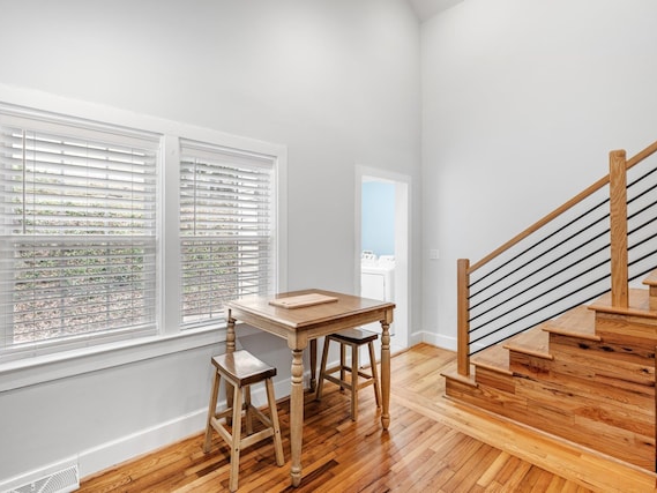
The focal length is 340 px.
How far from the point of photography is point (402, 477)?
6.15ft

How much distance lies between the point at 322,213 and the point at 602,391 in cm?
226

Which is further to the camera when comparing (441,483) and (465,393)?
(465,393)

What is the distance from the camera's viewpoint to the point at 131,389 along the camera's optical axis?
6.56 ft

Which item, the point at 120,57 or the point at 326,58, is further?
the point at 326,58

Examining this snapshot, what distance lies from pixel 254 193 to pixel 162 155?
701 mm

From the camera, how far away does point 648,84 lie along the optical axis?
276cm

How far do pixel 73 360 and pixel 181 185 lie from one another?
1.16 m

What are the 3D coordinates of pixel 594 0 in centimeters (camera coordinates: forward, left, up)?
(300, -233, 216)

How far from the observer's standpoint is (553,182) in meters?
3.23

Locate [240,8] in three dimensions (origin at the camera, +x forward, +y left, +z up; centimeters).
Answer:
(244, 63, 171)

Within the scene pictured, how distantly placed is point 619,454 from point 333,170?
2742mm

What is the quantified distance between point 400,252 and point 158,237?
2701mm

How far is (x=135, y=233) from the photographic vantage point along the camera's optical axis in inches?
80.8

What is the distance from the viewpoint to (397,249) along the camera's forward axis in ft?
13.3

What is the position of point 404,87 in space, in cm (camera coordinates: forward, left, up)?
(392, -88, 183)

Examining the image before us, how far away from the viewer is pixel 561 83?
317 cm

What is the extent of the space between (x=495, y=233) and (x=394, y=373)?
1.80 meters

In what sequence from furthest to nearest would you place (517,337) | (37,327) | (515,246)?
(515,246) → (517,337) → (37,327)

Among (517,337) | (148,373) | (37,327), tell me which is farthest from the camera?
(517,337)

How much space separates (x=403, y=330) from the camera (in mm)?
4008

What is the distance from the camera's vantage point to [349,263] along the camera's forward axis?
10.7 feet

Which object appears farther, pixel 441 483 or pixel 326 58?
pixel 326 58
